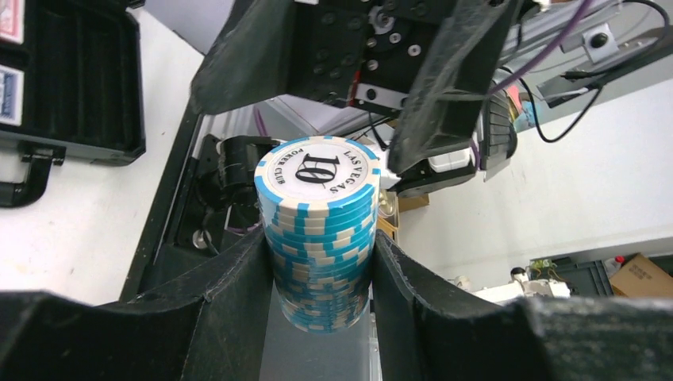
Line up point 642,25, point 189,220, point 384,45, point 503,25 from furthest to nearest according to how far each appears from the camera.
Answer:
point 642,25 → point 189,220 → point 384,45 → point 503,25

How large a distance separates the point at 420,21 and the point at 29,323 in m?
0.18

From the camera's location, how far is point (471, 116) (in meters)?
0.17

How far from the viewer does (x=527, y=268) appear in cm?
188.4

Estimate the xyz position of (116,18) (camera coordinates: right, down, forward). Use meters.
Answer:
(-0.290, -0.234, 0.451)

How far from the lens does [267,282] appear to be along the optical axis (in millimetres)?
126

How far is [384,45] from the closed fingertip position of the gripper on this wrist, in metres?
0.11

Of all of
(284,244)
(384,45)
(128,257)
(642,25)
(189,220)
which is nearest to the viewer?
(284,244)

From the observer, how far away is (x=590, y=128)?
193.2 centimetres

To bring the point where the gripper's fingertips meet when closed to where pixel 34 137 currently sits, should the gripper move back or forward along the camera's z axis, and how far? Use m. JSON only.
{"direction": "forward", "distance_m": 0.192}

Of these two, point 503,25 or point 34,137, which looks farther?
point 34,137

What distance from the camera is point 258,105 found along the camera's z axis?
701 millimetres

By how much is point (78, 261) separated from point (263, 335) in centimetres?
36.7

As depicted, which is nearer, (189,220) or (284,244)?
(284,244)

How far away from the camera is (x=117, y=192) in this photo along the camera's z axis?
0.44 m

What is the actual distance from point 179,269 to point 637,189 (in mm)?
2150

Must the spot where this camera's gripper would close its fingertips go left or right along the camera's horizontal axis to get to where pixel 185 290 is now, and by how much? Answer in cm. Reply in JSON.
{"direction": "left", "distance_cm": 2.8}

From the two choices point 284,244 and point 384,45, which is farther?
point 384,45

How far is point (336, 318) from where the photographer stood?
0.13 meters

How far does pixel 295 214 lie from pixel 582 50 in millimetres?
672

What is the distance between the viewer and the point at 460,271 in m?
2.10

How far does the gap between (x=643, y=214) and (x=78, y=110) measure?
223.4 cm

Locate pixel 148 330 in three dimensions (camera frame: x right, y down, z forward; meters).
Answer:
(-0.027, 0.019, 0.048)

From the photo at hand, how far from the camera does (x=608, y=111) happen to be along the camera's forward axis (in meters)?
1.91

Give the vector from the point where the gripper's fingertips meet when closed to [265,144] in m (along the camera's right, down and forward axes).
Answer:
(-0.088, -0.085, 0.313)

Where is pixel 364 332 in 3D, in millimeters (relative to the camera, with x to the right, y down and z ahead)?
(68, 310, 770)

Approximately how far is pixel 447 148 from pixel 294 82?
9.4 centimetres
